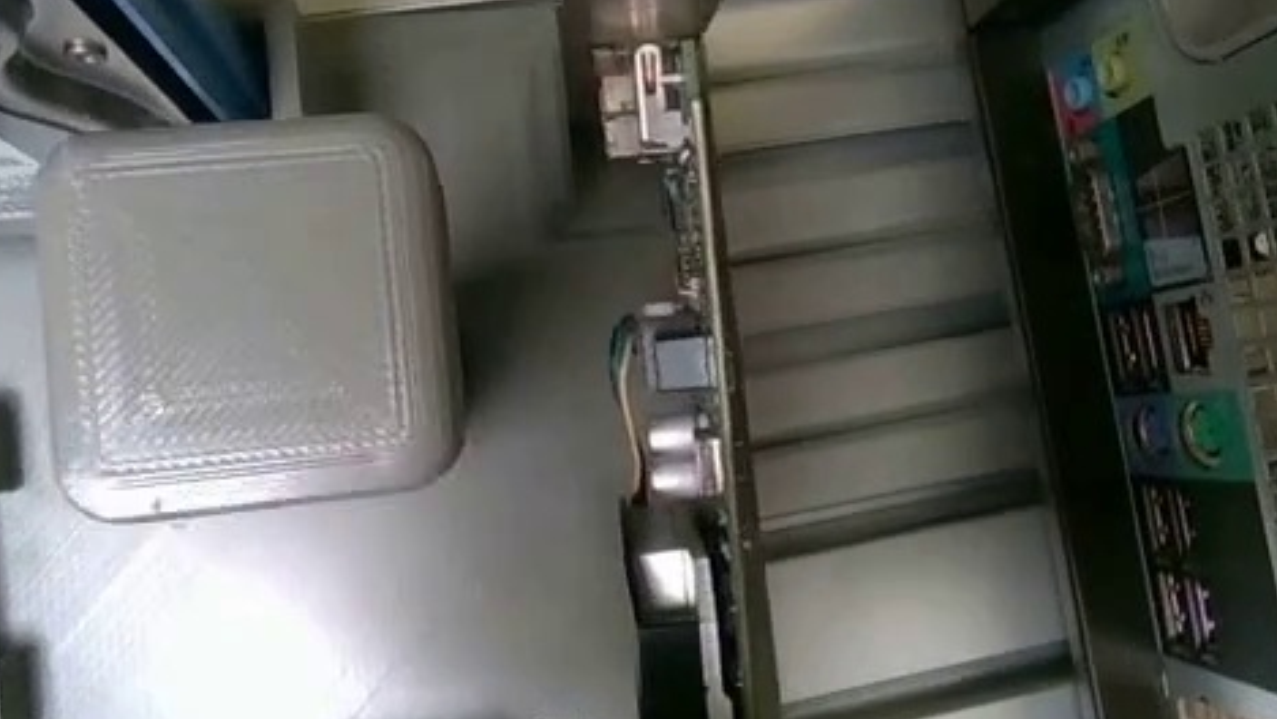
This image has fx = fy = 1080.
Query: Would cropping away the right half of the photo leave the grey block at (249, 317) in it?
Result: yes
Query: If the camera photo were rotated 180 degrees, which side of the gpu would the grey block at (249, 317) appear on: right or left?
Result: right
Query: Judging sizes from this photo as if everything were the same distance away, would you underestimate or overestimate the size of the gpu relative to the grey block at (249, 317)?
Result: underestimate
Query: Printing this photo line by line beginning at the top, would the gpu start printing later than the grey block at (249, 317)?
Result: yes
